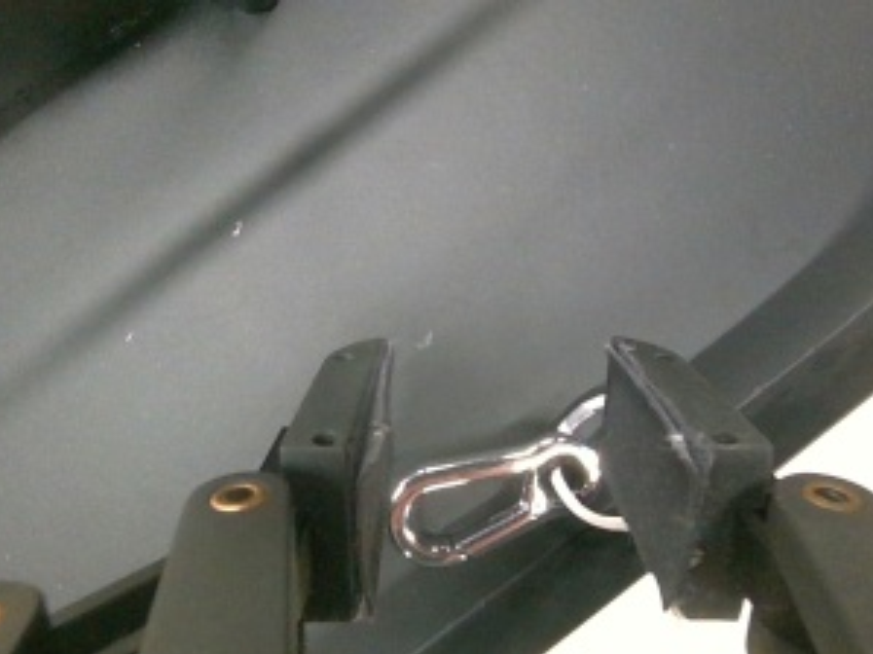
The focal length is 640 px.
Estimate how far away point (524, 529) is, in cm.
14.3
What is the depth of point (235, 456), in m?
0.140
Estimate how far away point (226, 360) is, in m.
0.140
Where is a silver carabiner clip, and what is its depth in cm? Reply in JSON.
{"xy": [553, 454], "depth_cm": 14.1}
